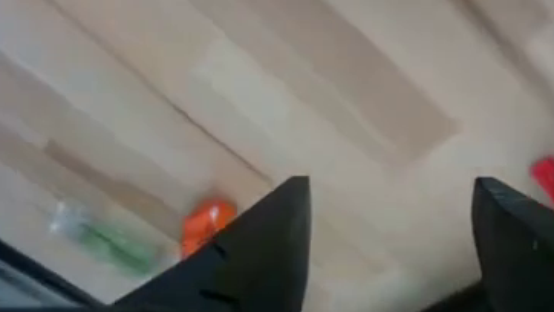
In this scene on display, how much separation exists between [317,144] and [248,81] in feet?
0.144

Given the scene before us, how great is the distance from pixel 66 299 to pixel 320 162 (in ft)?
0.746

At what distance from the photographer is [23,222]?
343mm

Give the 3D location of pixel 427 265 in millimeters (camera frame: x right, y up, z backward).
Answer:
(83, -60, -267)

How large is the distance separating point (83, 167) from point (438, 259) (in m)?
0.202

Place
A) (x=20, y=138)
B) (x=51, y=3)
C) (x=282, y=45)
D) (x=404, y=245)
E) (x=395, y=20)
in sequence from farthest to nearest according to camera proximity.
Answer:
1. (x=20, y=138)
2. (x=404, y=245)
3. (x=51, y=3)
4. (x=282, y=45)
5. (x=395, y=20)

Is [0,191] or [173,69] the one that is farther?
[0,191]

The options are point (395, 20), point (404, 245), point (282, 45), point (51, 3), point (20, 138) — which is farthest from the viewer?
point (20, 138)

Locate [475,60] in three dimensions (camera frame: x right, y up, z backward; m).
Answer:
(0.081, 0.039, -0.192)

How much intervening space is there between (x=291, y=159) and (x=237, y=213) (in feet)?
0.171

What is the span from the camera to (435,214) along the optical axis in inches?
9.62

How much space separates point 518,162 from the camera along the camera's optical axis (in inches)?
8.38

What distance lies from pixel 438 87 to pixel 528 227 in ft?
0.457

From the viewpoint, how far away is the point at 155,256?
325 millimetres

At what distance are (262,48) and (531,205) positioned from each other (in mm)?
156

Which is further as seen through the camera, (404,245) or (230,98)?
(404,245)

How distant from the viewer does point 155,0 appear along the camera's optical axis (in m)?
0.221

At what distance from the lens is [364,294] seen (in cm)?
29.5

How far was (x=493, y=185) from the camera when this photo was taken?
3.67 inches

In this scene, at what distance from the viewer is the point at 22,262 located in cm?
36.8

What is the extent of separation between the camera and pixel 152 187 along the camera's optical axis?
291 mm

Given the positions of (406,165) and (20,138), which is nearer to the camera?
(406,165)

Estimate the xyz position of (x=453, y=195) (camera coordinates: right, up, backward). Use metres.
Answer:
(0.086, -0.019, -0.234)
